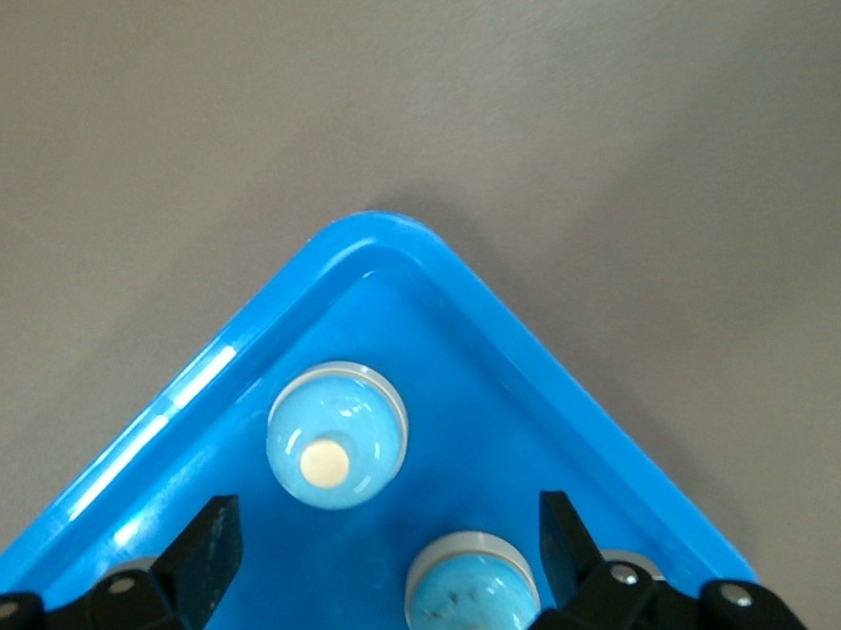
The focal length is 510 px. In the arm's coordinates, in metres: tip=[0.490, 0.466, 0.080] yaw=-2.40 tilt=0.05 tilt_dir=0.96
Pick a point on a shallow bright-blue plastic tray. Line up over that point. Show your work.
Shallow bright-blue plastic tray: at (377, 295)
Where the gripper would land: (403, 437)
Offset right in the image ≈ -0.013 m
Offset up in the image ≈ 0.060 m
Image right, in the arm's axes = (cos(yaw), sin(yaw)) = (cos(-2.40), sin(-2.40)) = (-0.737, -0.675)
Image up, in the arm's axes = (-sin(yaw), cos(yaw)) = (0.675, -0.737)
Move = offset right · image right + offset up · image up = -0.013 · (-0.737, -0.675) + 0.060 · (0.675, -0.737) = (0.050, -0.035) m
Goal = tip + move = (0.490, 0.466) + (0.050, -0.035) = (0.540, 0.431) m
Distance to move = √(0.050² + (-0.035)²) = 0.061 m
Already lined up (within 0.02 m)? 0.061 ≥ 0.02, so no
